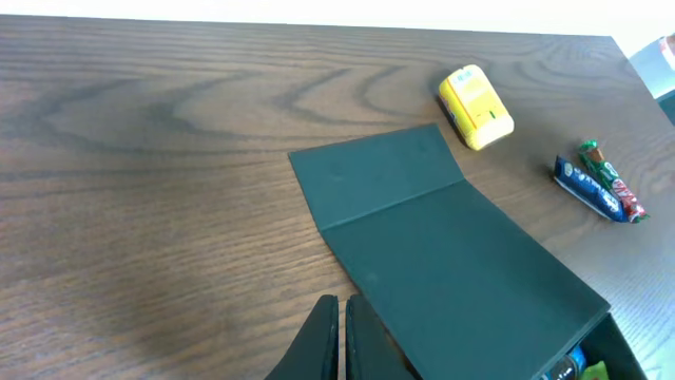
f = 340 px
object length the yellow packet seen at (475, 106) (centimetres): 10
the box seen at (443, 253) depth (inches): 12
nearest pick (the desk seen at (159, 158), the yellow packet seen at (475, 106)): desk
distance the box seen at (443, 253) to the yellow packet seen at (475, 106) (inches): 8
